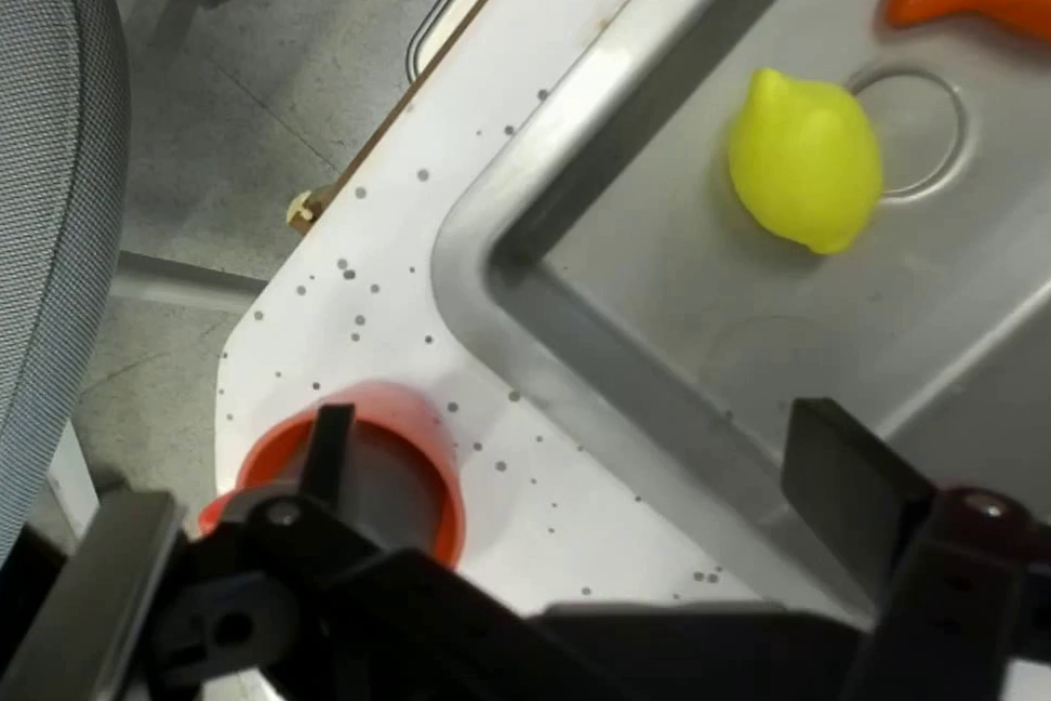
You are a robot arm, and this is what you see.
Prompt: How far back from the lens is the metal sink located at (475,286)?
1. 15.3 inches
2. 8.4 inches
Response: 2

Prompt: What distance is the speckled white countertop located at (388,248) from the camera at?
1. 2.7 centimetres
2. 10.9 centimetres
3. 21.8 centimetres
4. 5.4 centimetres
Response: 3

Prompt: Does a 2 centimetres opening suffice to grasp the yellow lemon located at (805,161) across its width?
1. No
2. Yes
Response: 1

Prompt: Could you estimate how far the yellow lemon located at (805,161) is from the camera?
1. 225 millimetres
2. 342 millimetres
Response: 1

